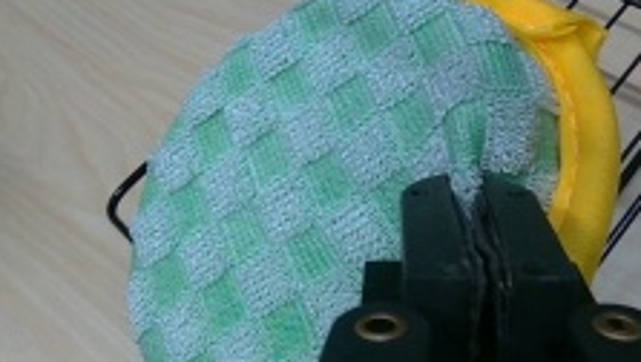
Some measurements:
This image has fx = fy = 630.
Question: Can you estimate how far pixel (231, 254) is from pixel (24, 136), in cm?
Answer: 25.3 centimeters

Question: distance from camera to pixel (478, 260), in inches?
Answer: 3.5 inches

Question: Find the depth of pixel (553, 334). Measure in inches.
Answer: 2.8 inches

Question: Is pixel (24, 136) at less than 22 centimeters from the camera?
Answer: No

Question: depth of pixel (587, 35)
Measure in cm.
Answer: 13.7 centimeters

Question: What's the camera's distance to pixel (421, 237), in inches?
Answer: 3.4 inches

